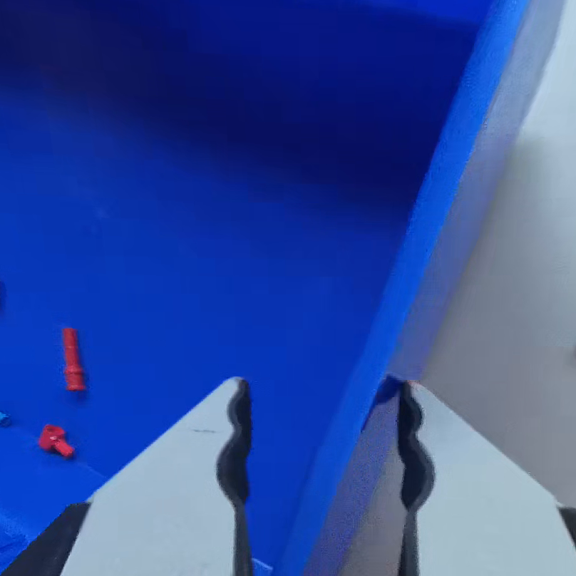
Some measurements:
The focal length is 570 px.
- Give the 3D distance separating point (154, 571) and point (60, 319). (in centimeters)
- 17.6 centimeters
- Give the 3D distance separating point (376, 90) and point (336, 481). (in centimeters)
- 13.4 centimeters
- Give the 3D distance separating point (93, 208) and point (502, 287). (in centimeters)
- 15.0 centimeters
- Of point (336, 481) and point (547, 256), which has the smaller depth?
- point (336, 481)
